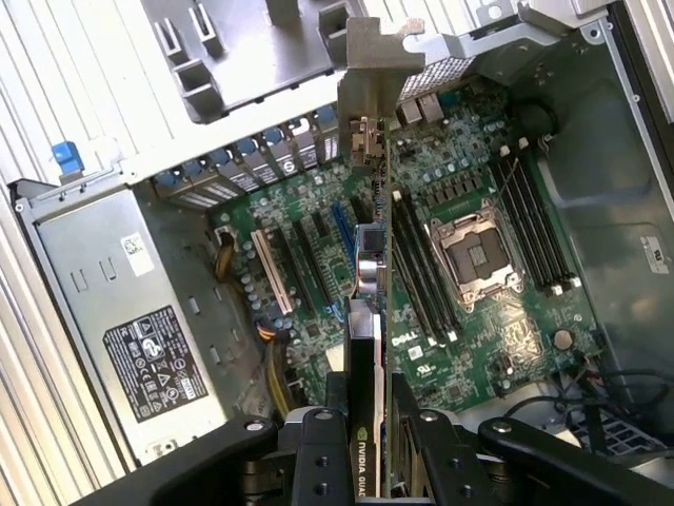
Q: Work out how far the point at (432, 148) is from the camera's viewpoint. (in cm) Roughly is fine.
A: 41
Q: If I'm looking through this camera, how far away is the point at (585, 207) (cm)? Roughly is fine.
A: 38
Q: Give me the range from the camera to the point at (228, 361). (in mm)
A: 318
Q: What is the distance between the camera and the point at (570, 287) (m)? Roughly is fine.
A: 0.40
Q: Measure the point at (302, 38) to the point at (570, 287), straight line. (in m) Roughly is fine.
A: 0.37
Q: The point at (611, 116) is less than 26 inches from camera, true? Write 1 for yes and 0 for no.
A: 1
